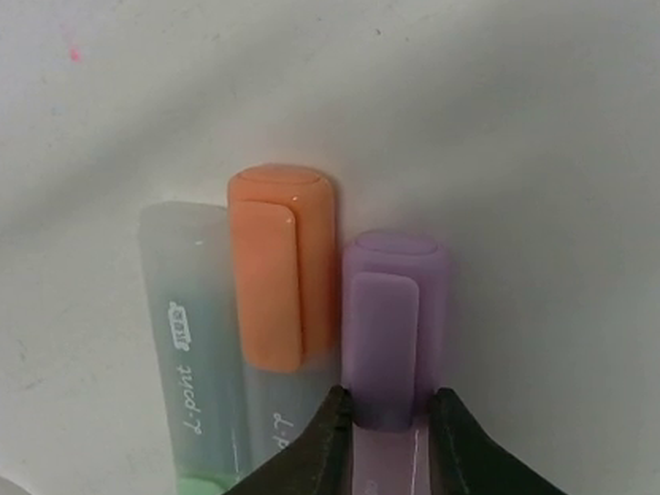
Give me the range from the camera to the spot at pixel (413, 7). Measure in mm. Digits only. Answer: 123
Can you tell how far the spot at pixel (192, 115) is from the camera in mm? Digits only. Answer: 146
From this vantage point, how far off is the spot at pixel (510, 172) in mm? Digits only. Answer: 127
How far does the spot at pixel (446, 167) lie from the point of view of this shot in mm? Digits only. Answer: 131
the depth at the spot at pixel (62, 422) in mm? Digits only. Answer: 196
